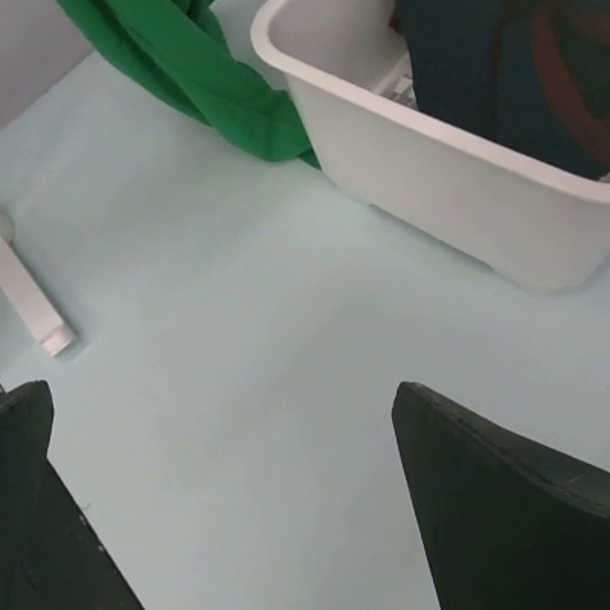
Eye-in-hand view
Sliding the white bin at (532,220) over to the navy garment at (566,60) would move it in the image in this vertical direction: up.
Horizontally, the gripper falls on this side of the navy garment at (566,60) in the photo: left
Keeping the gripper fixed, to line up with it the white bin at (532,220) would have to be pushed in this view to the left.
